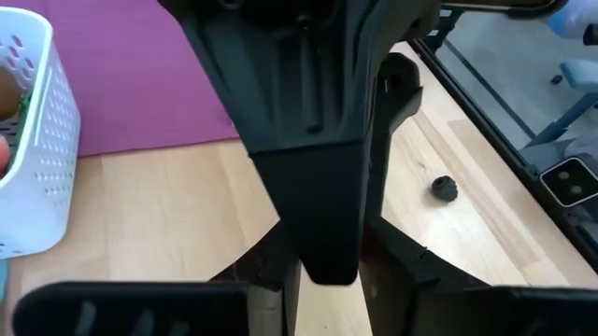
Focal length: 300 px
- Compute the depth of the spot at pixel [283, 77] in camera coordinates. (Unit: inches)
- 2.5 inches
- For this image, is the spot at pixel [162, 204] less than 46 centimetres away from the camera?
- yep
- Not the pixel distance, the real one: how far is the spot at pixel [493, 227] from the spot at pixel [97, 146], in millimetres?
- 373 millimetres
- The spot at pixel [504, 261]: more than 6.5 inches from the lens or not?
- yep
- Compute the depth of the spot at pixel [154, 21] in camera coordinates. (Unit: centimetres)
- 34.4 centimetres
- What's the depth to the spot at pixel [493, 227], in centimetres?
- 30.3 centimetres
